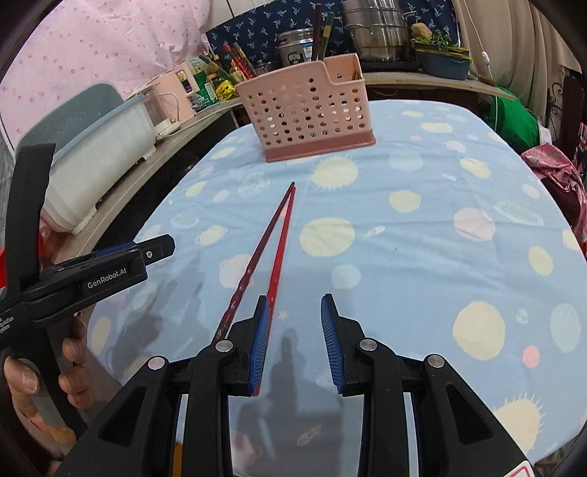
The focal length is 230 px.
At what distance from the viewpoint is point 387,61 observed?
634 mm

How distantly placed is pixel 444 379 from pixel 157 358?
0.329 ft

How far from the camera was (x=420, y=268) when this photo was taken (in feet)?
0.540

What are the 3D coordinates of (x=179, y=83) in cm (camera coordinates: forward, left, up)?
(63.1, 45.0, 63.7)

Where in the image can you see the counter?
(422, 239)

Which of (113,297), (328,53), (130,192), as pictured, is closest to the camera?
(113,297)

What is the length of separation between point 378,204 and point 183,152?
73.1 centimetres

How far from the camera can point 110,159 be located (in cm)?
36.8

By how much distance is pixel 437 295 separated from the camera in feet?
0.476

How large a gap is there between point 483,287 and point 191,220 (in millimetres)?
361

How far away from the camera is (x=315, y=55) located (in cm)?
21.7

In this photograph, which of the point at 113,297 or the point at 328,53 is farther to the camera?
the point at 328,53

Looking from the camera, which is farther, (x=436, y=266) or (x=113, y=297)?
(x=113, y=297)

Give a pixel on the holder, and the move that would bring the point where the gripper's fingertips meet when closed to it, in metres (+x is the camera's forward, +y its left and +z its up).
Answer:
(305, 109), offset (0.157, -0.013, 0.234)

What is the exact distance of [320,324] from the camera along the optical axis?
0.162 meters

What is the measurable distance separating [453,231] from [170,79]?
0.970m

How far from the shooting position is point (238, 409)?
131mm

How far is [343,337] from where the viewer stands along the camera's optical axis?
83mm

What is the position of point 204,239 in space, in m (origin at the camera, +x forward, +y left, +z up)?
(0.273, 0.114, 0.009)
